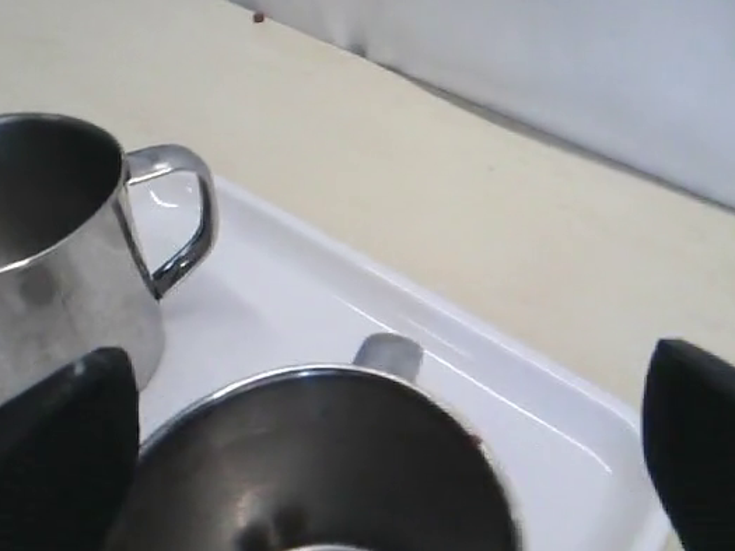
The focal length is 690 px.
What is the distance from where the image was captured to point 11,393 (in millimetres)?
222

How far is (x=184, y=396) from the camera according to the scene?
0.26 meters

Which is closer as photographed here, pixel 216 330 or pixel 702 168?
pixel 216 330

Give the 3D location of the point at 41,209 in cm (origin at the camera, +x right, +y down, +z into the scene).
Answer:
(-11.9, -2.4, 25.3)

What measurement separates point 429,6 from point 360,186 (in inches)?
4.95

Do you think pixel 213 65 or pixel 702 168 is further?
pixel 213 65

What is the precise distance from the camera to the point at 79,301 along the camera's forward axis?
21.4 centimetres

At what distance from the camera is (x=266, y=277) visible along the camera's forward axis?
299 mm

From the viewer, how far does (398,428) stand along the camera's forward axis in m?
0.17

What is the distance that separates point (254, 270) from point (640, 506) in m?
0.17

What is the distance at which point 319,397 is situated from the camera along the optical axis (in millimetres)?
168

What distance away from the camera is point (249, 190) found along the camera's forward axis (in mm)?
343

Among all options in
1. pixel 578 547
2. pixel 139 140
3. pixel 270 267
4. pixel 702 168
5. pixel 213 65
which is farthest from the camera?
pixel 213 65

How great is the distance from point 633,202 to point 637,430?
144 millimetres

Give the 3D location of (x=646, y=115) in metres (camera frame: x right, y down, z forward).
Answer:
(0.140, -0.081, 0.345)

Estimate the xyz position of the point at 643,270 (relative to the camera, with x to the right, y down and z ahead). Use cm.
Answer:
(12.2, -0.2, 30.7)

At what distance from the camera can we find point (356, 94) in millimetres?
417

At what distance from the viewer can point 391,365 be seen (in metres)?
0.27

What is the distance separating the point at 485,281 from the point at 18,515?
236 mm

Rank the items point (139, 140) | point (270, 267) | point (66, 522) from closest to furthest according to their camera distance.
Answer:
point (66, 522) < point (270, 267) < point (139, 140)

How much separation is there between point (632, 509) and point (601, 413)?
34mm

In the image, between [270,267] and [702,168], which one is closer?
[270,267]

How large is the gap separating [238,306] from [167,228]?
0.06 meters
